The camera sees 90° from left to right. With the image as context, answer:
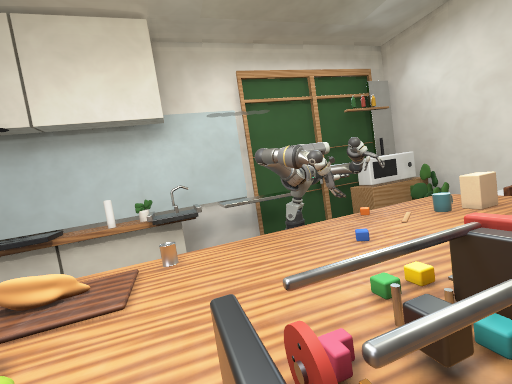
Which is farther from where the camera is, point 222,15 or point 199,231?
point 199,231

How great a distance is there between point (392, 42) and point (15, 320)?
199.28 inches

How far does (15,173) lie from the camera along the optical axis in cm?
263.0

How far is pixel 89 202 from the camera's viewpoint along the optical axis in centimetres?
284.6

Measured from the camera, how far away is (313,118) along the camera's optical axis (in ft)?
12.203

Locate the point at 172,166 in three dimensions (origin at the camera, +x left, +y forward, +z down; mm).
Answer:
(1024, 3117, -313)

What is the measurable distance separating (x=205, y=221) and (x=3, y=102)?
7.334 ft

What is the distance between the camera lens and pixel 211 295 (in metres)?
0.744

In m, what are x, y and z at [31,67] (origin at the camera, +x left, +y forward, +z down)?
(2.023, 2.291, -1.122)

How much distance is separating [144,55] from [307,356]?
3025mm

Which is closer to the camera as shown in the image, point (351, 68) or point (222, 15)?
point (222, 15)

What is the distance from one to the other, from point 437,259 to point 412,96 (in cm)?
388.3

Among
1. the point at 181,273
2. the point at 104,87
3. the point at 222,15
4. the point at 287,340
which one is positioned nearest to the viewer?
the point at 287,340

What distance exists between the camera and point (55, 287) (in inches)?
32.00

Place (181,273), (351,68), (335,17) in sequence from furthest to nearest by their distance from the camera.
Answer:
1. (351,68)
2. (335,17)
3. (181,273)

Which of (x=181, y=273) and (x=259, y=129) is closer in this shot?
(x=181, y=273)

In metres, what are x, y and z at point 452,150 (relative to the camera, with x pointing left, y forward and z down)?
(-2.620, 3.390, -0.553)

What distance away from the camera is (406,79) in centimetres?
384.0

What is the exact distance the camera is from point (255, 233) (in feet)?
11.648

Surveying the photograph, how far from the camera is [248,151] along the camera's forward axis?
11.135 feet

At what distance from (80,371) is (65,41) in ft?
9.632

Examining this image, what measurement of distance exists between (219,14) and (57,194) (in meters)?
2.625

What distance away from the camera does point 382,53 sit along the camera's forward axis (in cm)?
415.9
